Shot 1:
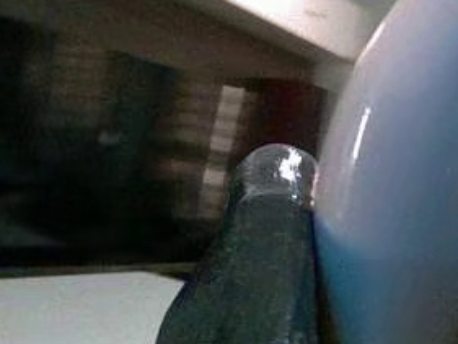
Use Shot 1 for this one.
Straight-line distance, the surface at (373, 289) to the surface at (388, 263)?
Roughly 0.4 centimetres.
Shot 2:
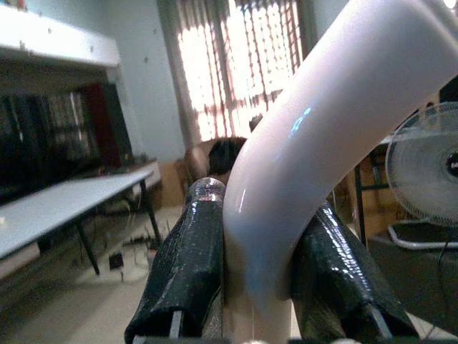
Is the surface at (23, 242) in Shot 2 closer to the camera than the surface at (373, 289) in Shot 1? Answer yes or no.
No.
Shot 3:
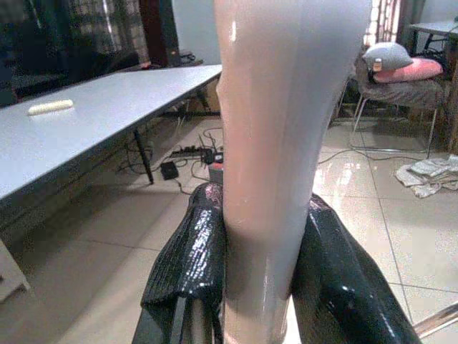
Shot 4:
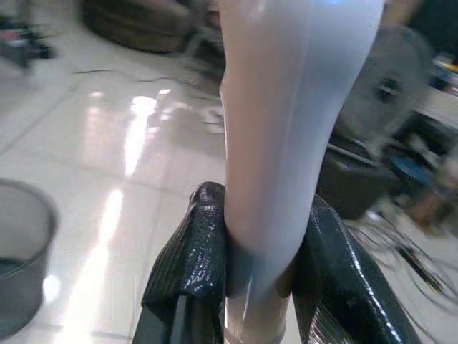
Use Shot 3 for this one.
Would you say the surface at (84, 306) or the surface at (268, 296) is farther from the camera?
The surface at (84, 306).
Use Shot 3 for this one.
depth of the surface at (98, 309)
Roughly 96.0 centimetres.
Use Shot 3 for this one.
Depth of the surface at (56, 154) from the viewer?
Roughly 54.4 centimetres.
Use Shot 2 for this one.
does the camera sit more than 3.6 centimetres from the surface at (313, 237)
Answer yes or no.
Yes.
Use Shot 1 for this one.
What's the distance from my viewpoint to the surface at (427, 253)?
Roughly 6.5 centimetres.
